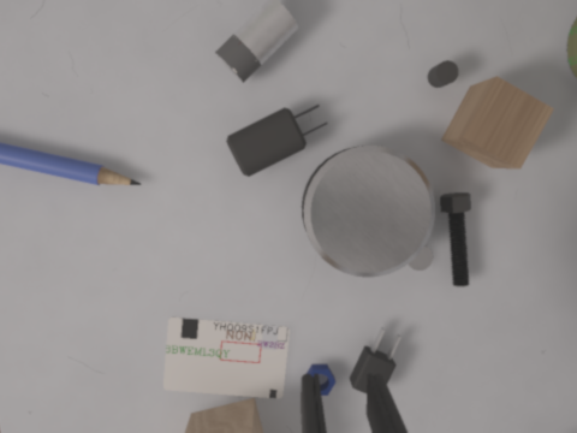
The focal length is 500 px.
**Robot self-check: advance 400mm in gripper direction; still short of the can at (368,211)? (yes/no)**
no

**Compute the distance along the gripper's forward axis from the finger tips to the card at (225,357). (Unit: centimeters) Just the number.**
21.4

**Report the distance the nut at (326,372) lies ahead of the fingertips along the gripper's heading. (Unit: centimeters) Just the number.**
20.6

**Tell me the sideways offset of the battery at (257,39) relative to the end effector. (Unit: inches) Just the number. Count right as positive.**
-1.3

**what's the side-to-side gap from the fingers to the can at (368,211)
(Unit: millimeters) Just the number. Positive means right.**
36

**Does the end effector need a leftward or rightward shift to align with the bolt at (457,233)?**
right

